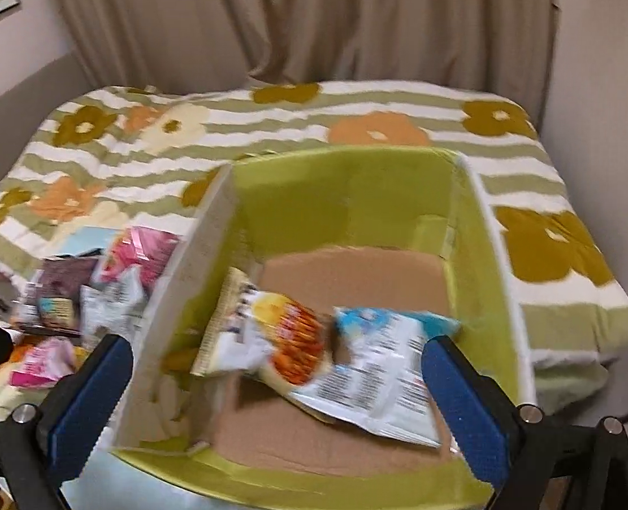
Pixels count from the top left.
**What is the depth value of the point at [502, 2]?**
86.4 cm

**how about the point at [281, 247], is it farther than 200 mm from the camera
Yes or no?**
Yes

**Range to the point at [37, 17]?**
97.2 cm

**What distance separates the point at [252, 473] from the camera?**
24.2 cm

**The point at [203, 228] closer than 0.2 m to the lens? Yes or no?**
No

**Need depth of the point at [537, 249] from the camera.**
52.8 cm

